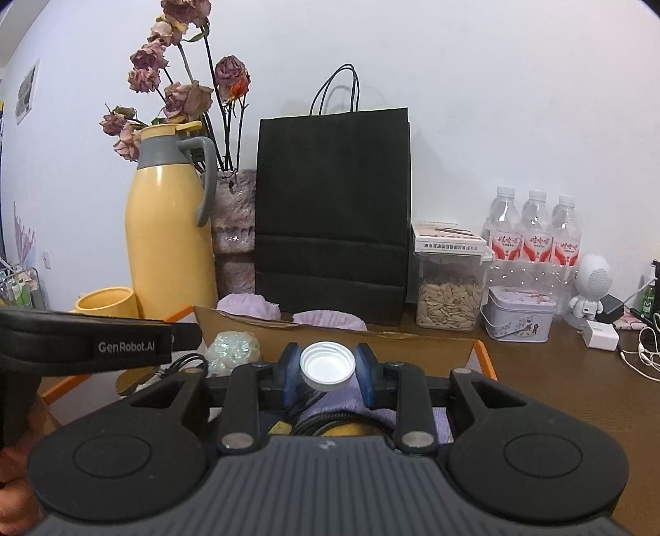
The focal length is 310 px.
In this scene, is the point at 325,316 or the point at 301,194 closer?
the point at 325,316

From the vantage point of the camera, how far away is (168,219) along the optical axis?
1.234 ft

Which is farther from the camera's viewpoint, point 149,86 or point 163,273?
point 149,86

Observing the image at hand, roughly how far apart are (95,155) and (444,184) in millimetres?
1041

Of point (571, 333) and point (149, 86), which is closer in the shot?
point (571, 333)

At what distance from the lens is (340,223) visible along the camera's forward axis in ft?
1.518

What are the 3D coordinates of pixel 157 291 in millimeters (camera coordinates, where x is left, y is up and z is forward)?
(246, -23, 391)

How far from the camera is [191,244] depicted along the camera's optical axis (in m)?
0.405

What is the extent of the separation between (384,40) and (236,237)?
1.534ft

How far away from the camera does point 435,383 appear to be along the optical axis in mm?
91

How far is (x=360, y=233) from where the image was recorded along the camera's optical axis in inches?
17.89

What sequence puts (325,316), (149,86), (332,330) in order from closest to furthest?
1. (332,330)
2. (325,316)
3. (149,86)

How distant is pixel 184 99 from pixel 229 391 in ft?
1.560

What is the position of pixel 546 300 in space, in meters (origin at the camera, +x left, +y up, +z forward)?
(-0.332, -0.038, 0.384)

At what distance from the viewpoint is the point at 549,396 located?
0.884 ft

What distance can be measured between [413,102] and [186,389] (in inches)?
22.07

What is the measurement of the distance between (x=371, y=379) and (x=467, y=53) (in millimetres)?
592

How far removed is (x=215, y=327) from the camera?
1.152 ft

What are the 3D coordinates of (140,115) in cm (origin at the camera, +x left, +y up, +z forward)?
(52.9, 44.8, 65.5)

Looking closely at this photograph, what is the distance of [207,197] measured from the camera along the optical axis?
1.252 ft

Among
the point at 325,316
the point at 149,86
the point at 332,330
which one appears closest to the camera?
the point at 332,330

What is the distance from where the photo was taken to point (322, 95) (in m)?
0.515

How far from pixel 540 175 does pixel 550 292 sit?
211mm
